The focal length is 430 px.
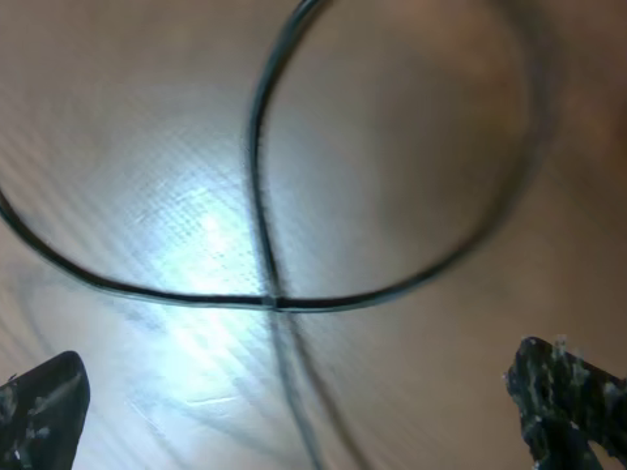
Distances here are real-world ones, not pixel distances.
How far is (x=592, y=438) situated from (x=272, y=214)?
14.5 centimetres

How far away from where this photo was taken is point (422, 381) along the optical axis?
19.8cm

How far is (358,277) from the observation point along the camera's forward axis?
19.3 centimetres

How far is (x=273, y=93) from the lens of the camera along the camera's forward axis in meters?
0.18

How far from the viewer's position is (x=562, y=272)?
6.92 inches

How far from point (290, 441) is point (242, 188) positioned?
133 millimetres

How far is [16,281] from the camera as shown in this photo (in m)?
0.24

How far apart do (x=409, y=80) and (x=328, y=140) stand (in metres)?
0.04

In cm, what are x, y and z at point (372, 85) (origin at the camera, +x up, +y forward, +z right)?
(6.1, 17.5, 2.4)

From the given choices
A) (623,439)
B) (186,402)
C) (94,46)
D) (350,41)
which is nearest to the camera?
(623,439)

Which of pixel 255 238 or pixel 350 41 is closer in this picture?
pixel 350 41

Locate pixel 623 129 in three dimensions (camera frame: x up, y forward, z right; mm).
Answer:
(39, 161, 113)

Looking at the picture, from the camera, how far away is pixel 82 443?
25.2cm

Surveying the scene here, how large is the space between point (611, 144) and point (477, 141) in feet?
0.15

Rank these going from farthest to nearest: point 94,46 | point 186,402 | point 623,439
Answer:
1. point 186,402
2. point 94,46
3. point 623,439

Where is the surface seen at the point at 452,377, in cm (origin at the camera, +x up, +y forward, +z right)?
(-6.4, 19.4, 6.2)

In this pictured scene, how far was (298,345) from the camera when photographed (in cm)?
20.7

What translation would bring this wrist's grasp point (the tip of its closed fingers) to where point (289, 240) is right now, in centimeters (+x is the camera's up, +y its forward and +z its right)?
(3.2, 10.2, -0.5)

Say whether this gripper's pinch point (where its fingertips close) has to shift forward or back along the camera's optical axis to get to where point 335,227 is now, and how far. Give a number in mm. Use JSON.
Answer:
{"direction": "forward", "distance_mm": 96}

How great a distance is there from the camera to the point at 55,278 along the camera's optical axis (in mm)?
229

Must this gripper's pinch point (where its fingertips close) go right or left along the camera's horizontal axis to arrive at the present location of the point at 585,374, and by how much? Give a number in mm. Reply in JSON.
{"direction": "right", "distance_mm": 56}

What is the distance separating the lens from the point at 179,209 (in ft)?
0.67

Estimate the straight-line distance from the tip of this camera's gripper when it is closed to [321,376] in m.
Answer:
0.12

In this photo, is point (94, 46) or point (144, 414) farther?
point (144, 414)

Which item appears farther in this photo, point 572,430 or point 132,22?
point 132,22

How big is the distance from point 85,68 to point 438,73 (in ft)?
0.54

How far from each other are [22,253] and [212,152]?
133mm
